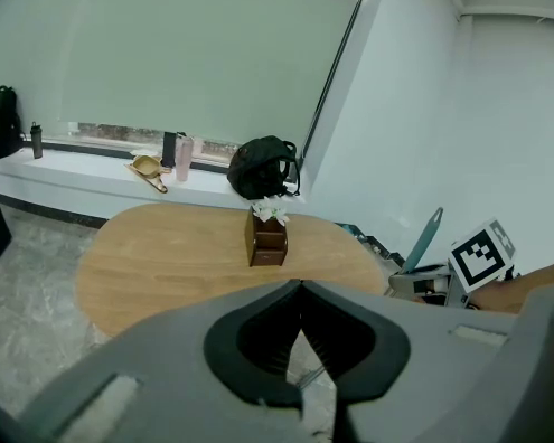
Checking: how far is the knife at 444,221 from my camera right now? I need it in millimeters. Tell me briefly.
This photo doesn't show any knife.
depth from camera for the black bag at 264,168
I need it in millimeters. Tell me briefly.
Around 862 mm.
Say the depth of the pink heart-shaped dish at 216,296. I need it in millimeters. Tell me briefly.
There isn't a pink heart-shaped dish in this view.
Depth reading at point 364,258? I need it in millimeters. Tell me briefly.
It's 655 mm away.
